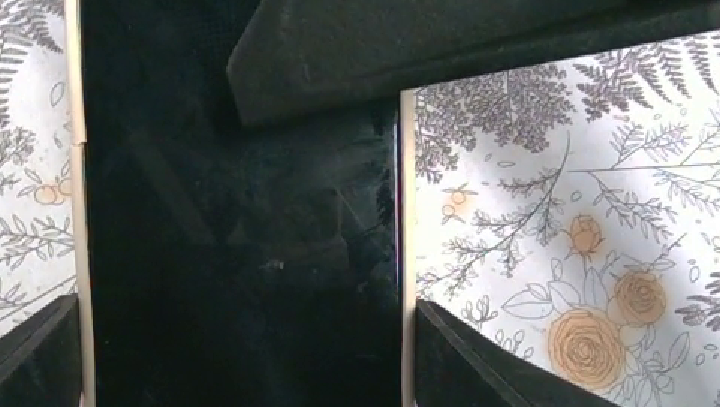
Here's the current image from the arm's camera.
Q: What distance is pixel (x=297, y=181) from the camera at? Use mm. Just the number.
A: 135
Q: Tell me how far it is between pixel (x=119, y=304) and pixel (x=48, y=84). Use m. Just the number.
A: 0.196
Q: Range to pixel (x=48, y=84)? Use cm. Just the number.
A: 28.3
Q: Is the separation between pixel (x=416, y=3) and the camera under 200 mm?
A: Yes
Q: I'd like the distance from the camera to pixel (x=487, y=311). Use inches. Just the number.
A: 12.2
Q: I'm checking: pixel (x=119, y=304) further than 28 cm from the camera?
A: No
